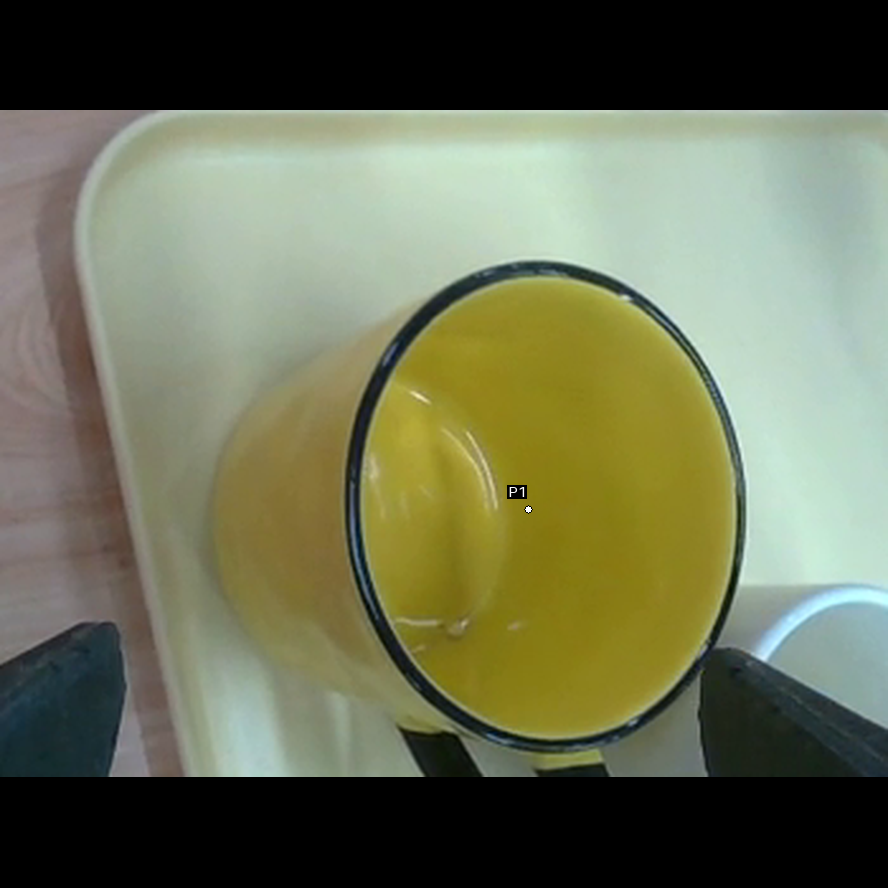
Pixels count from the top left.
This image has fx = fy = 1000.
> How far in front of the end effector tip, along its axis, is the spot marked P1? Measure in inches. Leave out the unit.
3.2
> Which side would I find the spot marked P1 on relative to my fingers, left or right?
right
